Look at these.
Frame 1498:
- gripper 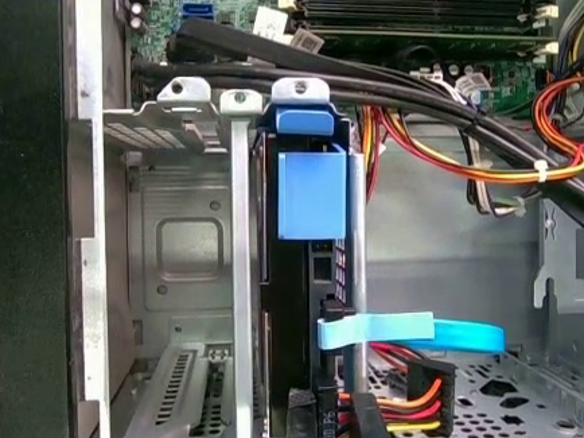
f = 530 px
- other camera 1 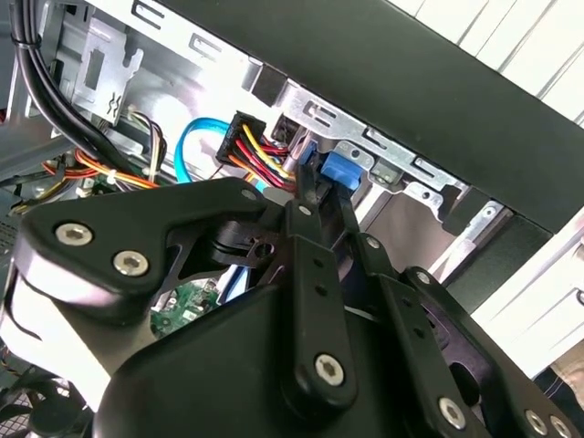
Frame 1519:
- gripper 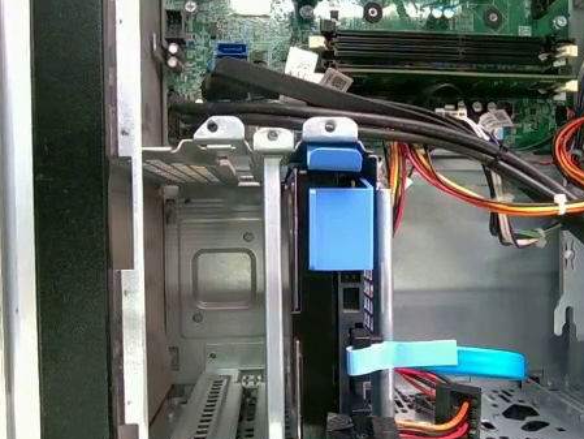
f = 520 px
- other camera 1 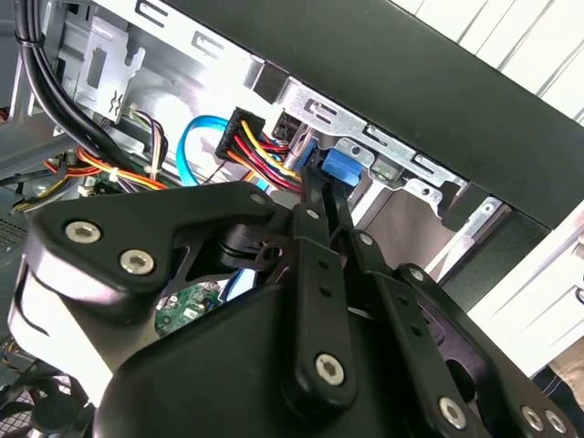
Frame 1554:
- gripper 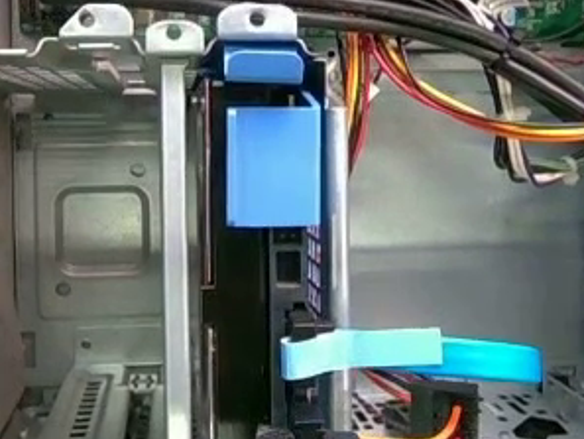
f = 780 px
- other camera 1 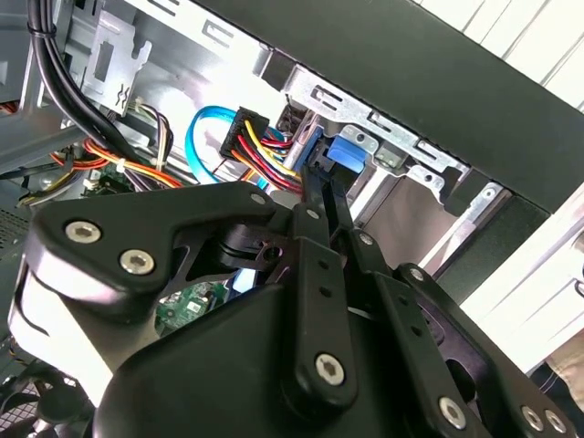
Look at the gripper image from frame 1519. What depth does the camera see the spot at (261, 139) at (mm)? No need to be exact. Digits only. 160
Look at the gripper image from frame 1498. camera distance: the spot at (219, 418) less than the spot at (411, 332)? nope
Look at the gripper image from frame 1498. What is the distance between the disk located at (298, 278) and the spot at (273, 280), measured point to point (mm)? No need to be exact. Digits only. 8
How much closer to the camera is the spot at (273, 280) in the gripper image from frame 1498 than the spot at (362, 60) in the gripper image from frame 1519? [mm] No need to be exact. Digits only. 131
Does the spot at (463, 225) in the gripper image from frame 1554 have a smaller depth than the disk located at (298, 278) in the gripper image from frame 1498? nope
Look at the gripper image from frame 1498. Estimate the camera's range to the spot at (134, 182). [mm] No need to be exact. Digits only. 306
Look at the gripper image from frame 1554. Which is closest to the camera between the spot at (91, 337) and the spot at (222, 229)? spot at (222, 229)
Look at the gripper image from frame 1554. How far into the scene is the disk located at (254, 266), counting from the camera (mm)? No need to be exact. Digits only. 175
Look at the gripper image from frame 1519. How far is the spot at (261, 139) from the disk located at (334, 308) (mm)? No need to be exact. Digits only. 59
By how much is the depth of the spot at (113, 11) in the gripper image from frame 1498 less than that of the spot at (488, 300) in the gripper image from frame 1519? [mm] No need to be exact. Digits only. 57
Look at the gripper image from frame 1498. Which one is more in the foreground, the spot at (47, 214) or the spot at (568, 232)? spot at (47, 214)
